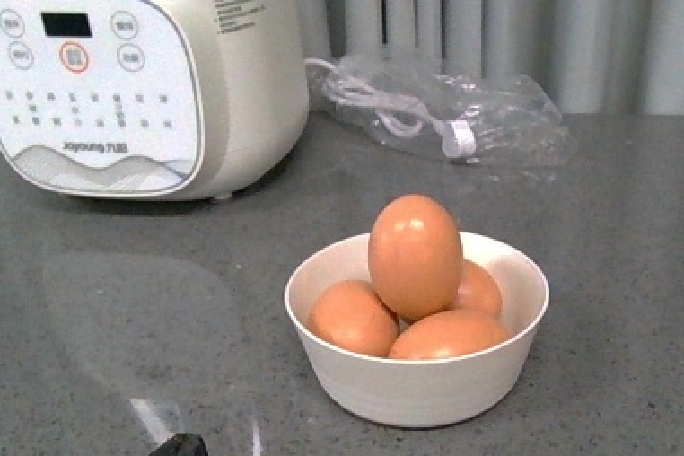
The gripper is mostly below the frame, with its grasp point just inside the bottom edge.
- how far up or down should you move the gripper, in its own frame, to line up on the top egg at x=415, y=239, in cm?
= down by 6.2
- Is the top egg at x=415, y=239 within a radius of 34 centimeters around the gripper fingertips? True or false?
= True
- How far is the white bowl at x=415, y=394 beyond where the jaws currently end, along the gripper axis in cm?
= 15.4
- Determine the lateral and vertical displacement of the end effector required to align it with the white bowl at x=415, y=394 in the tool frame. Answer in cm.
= left by 1.4; down by 10.9
